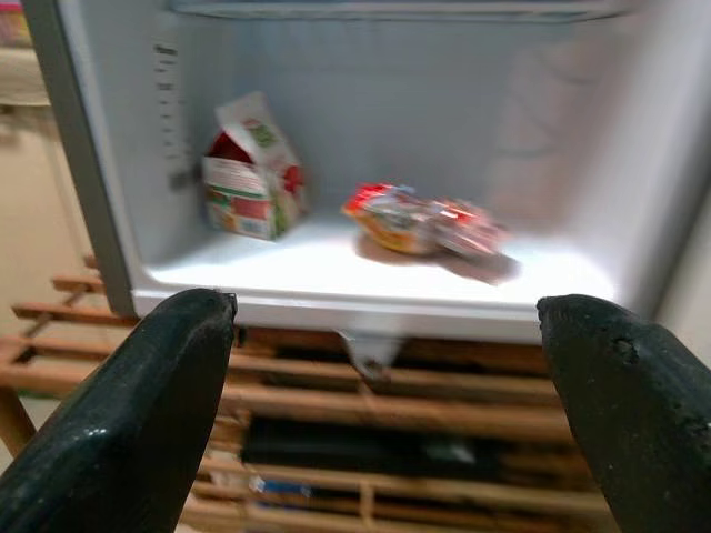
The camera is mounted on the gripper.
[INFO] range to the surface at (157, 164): 333 mm.
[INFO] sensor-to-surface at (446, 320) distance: 330 mm.
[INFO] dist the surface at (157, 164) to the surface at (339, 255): 154 mm.
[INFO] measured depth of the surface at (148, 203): 331 mm.
